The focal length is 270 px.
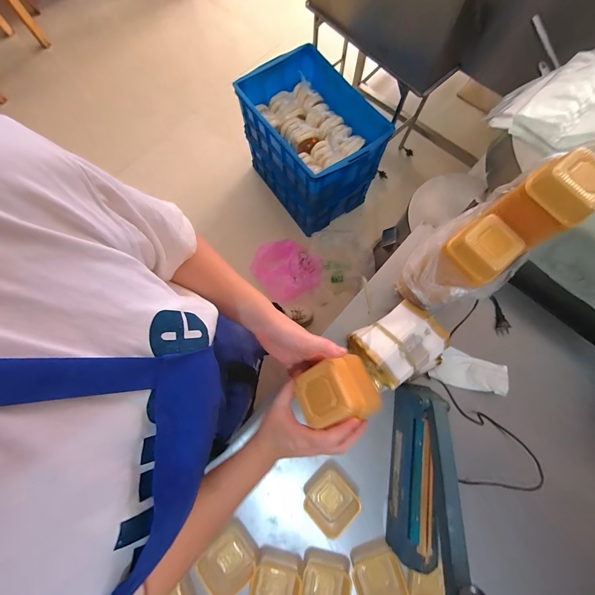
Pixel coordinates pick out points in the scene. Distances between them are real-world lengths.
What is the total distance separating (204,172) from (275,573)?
189.9 centimetres

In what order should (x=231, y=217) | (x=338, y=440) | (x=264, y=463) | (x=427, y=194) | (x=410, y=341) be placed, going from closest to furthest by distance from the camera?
(x=338, y=440) → (x=264, y=463) → (x=410, y=341) → (x=427, y=194) → (x=231, y=217)

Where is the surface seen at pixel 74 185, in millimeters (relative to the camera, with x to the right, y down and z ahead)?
(-152, -76, 184)

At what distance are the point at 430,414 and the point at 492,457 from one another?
0.643 feet

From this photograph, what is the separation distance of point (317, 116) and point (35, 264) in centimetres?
140.3

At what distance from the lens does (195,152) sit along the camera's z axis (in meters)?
1.796

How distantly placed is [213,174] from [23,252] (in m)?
1.786

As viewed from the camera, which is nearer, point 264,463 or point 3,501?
point 3,501

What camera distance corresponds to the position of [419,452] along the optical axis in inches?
19.29

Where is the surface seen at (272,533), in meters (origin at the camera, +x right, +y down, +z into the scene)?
(-0.050, 0.463, 0.531)

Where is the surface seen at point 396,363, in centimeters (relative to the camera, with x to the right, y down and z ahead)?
(19.2, 12.8, 52.5)

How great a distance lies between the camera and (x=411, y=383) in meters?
0.591

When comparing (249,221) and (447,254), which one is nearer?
(447,254)

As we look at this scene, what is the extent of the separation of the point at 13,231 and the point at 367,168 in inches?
51.81

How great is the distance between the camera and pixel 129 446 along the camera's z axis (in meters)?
0.197

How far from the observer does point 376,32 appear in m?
1.353

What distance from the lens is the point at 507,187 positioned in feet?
1.446

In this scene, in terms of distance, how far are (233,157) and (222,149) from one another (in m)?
0.094

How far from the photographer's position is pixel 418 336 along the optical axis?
1.776 ft

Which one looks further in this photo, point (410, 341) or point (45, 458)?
point (410, 341)

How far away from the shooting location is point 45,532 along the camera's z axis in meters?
0.156

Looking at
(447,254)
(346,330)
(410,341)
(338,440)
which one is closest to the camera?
(338,440)

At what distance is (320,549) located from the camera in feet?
1.703
